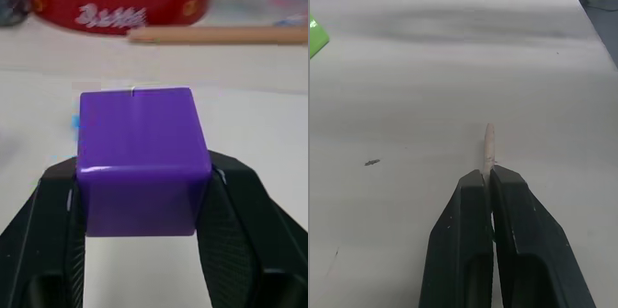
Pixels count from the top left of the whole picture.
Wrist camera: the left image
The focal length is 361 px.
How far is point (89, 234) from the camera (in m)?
0.09
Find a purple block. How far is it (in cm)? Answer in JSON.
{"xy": [140, 156], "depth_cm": 7.8}
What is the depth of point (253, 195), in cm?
6.7
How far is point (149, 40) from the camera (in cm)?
41.4
